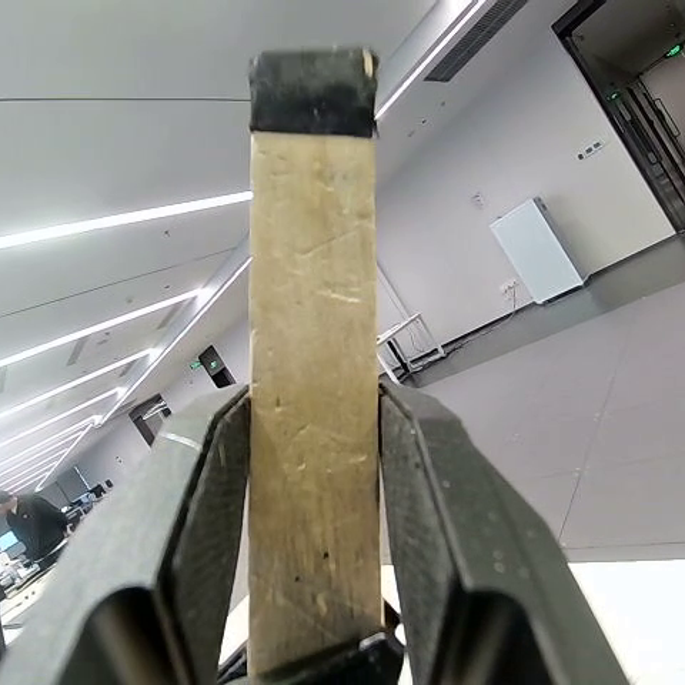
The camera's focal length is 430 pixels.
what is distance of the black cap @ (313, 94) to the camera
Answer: 9.5 cm
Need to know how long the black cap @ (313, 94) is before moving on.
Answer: 2.8 cm
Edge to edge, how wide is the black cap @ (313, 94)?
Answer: 1.9 cm
